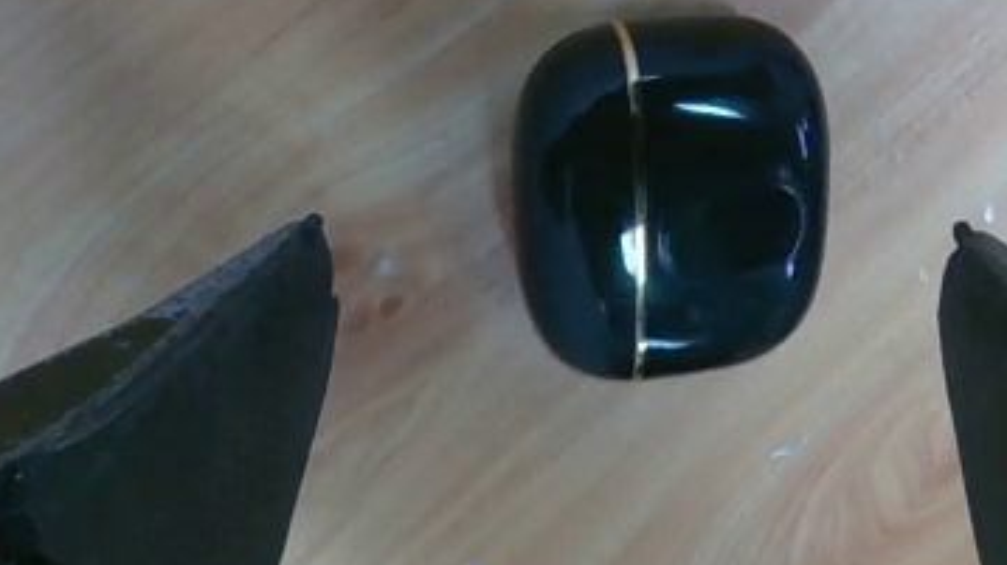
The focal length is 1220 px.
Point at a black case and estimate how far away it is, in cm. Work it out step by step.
Location: (670, 195)
Endpoints: (670, 18), (670, 375)
Size in pixels = 375 - 18 = 357 px
Real size ≈ 5.0 cm
Depth = focal length × real size / size in pixels = 1220 × 5.0 / 357 = 17.1 cm
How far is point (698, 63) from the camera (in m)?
0.16
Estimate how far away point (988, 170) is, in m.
0.20
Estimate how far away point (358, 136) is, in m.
0.17
